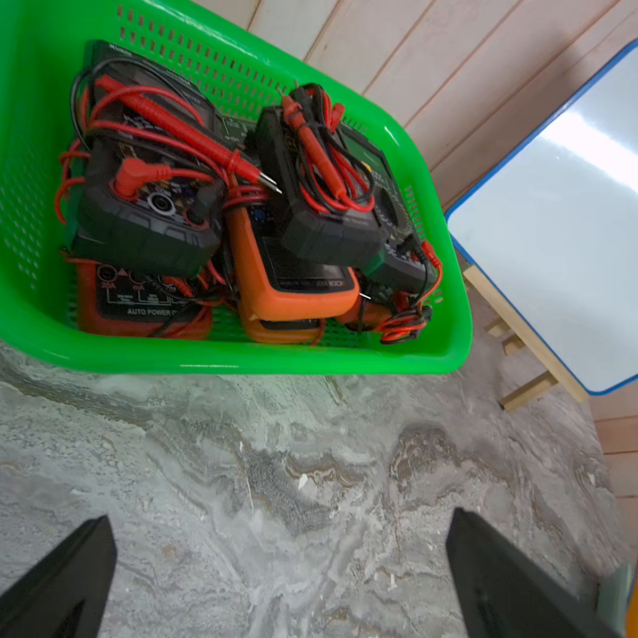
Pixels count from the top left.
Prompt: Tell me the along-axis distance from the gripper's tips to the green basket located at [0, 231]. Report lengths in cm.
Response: 10.5 centimetres

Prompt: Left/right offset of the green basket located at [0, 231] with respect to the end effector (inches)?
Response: Left: 5.1 inches

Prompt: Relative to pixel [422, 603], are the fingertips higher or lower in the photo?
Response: Higher

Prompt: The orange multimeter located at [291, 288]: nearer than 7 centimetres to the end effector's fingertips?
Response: No

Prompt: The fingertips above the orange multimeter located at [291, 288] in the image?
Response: No

